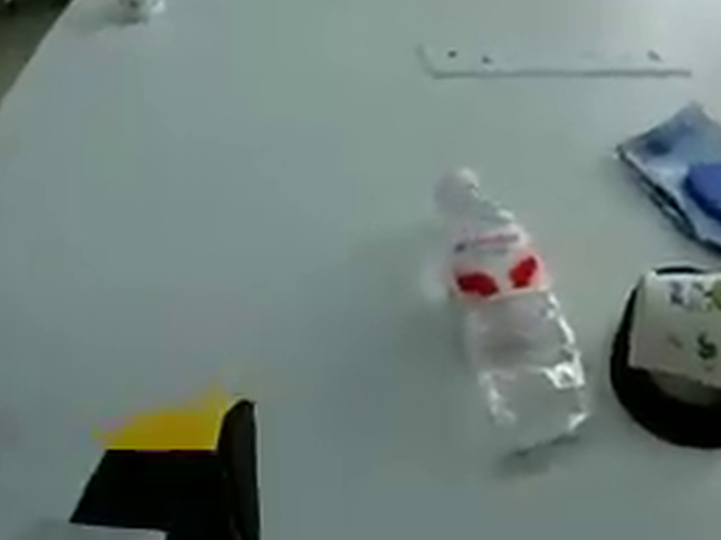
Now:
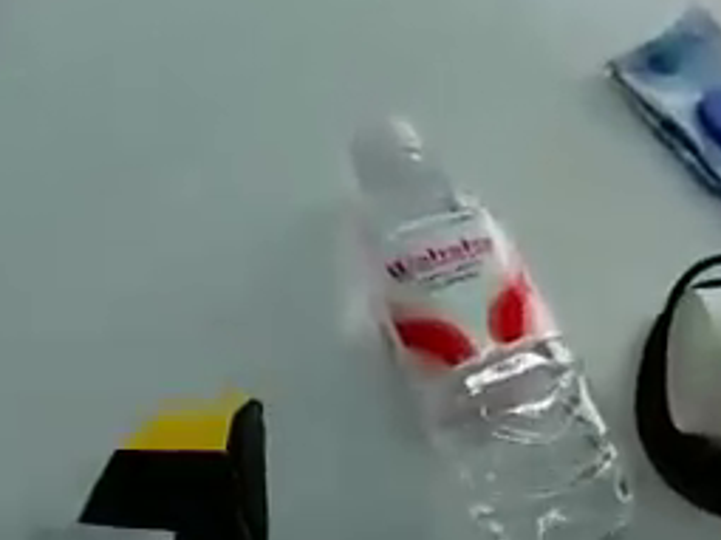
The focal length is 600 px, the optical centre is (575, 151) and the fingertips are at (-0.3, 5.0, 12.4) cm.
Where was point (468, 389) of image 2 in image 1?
[497, 315]
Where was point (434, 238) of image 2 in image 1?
[483, 232]
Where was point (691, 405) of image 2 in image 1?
[637, 348]
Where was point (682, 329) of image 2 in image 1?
[637, 302]
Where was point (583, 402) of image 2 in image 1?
[565, 330]
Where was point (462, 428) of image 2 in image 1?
[491, 336]
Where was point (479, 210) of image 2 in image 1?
[512, 221]
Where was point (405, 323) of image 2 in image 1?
[463, 277]
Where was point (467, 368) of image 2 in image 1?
[498, 300]
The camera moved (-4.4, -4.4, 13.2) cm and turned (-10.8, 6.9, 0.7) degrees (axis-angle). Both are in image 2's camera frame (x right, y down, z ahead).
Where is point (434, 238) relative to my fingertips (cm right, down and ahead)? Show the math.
Match in image 1: (483, 232)
Lens distortion: small
Corrected for the turn = (483, 232) rotated by (10.8, -6.9, -0.7) degrees = (408, 120)
Disparity in y = 120 − 238 = -118 px
Pixels from centre = 120 − 151 = -31 px
Depth = (focal length × move down − pixels from centre × move ahead) ÷ disparity = (600 × (-4.4) − (-31) × 13.2) ÷ (-118) = (-2640 − (-409.2)) ÷ (-118) = -2230.8 ÷ (-118) = 18.9 cm
Right of the camera ≈ -4.6 cm
Down from the camera ≈ 2.8 cm
From the fingertips = (right, down, depth) − fingertips = (-4.6, 2.8, 18.9) − (-0.3, 5.0, 12.4) = (-4.3, -2.2, 6.5) cm
Would closing now pinch that exact spot? no
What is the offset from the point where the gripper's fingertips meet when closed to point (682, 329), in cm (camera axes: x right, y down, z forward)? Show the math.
Match in image 1: (637, 302)
Lens distortion: small
Corrected for the turn = (637, 302) rotated by (10.8, -6.9, -0.7) degrees = (565, 185)
Disparity in y = 185 − 329 = -144 px
Pixels from centre = 185 − 151 = 34 px
Depth = (focal length × move down − pixels from centre × move ahead) ÷ disparity = (600 × (-4.4) − 34 × 13.2) ÷ (-144) = (-2640 − 448.8) ÷ (-144) = -3088.8 ÷ (-144) = 21.5 cm
Right of the camera ≈ 4.0 cm
Down from the camera ≈ 6.7 cm
From the fingertips = (right, down, depth) − fingertips = (4.0, 6.7, 21.5) − (-0.3, 5.0, 12.4) = (4.3, 1.7, 9.1) cm
Would closing now pinch that exact spot? no
